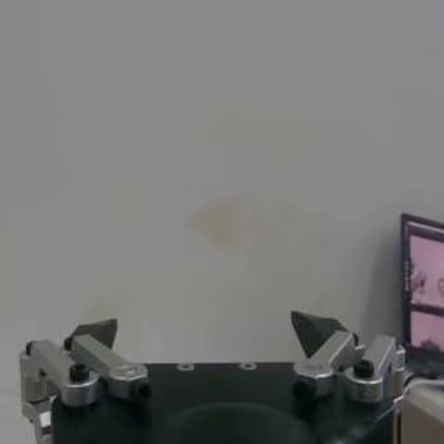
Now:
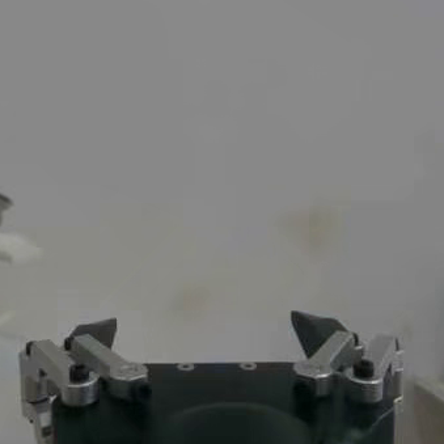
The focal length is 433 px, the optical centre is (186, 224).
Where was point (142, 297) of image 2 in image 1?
[54, 315]
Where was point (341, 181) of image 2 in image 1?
[238, 172]
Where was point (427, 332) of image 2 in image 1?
[338, 305]
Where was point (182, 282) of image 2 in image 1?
[94, 293]
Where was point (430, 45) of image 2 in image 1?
[306, 31]
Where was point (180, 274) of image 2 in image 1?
[90, 286]
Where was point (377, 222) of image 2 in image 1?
[279, 207]
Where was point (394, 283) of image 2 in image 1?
[302, 264]
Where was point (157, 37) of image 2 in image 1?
[35, 46]
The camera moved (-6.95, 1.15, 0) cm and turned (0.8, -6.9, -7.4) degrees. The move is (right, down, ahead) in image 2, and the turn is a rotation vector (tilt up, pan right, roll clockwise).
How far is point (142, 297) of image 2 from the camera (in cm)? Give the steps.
In image 1: (54, 315)
Lens distortion: small
With the camera's turn undone = (54, 315) rotated by (-0.8, 6.9, 7.4) degrees = (98, 304)
Disparity in x = 98 - 142 = -44 px
Pixels from centre = 98 - 186 = -88 px
Depth = (focal length × move right - pixels from centre × move ahead) / disparity = (433 × (-6.95) - (-88) × 0) / (-44) = (-3009.35 - 0) / (-44) = -3009.35 / (-44) = 68.4 cm
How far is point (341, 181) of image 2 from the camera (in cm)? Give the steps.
In image 1: (238, 172)
Lens distortion: small
With the camera's turn undone = (238, 172) rotated by (-0.8, 6.9, 7.4) degrees = (298, 188)
Disparity in x = 298 - 341 = -43 px
Pixels from centre = 298 - 186 = 112 px
Depth = (focal length × move right - pixels from centre × move ahead) / disparity = (433 × (-6.95) - 112 × 0) / (-43) = (-3009.35 - 0) / (-43) = -3009.35 / (-43) = 70.0 cm
